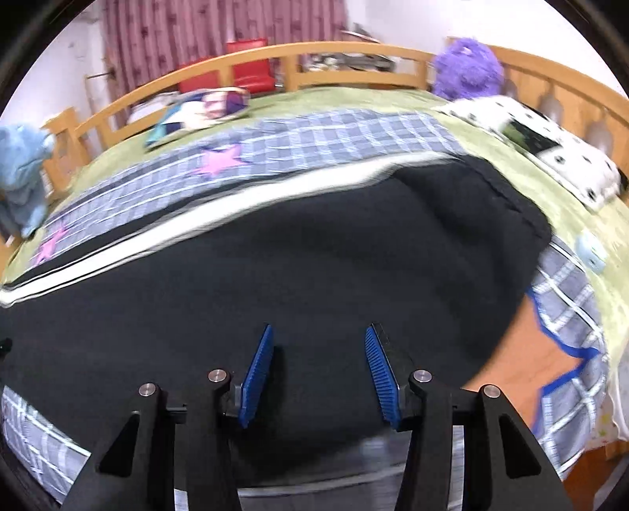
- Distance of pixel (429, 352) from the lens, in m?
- 0.122 meters
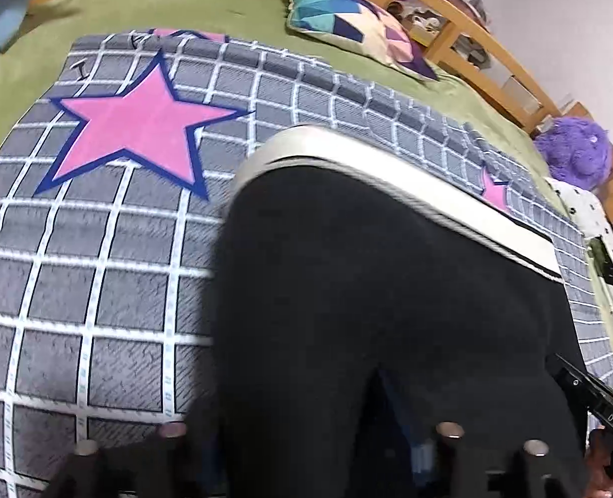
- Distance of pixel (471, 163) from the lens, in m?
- 0.403 meters
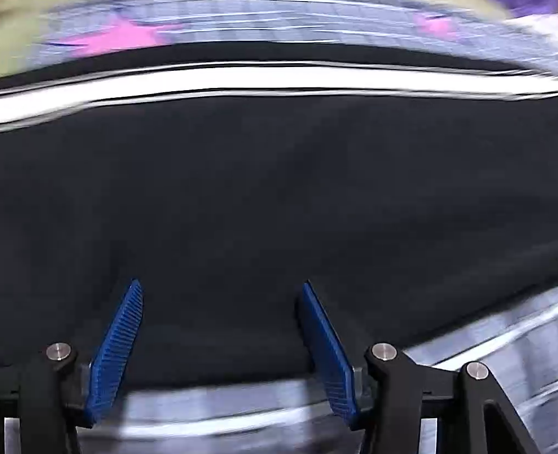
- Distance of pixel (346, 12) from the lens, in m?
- 0.403 meters
